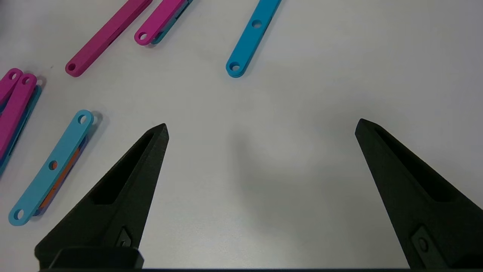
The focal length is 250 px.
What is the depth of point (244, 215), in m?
0.200
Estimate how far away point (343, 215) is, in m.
0.188
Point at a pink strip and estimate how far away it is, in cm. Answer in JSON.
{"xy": [89, 50], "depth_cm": 26.4}
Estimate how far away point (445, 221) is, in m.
0.069
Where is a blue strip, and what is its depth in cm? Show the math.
Location: (252, 35)
Opposite edges: (243, 31), (260, 40)
Size in the image = √((260 − 243)² + (40 − 31)²) = 19 px
Physical size ≈ 1.9 cm
Depth = focal length × physical size / size in the image = 250 × 1.9 / 19 = 25.0 cm
